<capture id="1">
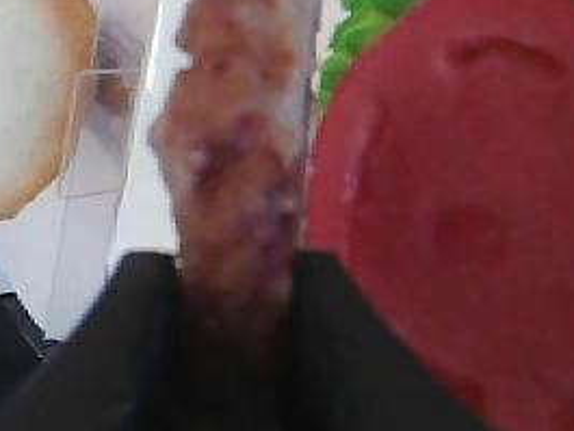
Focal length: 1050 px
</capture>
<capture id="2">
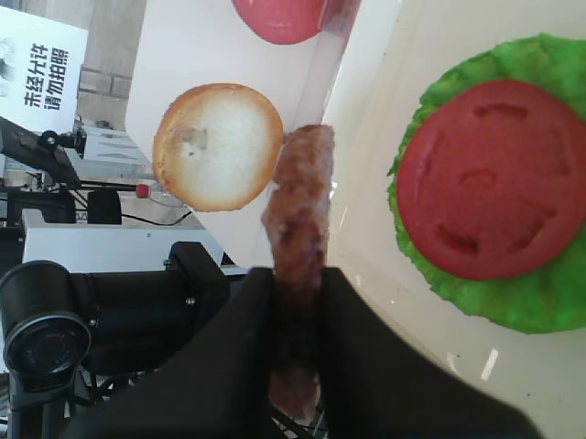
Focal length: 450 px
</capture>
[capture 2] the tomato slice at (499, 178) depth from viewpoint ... 182 mm
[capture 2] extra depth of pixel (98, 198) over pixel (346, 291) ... 2212 mm
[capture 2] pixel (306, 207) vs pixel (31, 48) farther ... pixel (31, 48)
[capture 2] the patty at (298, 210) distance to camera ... 109 mm
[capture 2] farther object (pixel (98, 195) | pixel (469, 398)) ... pixel (98, 195)
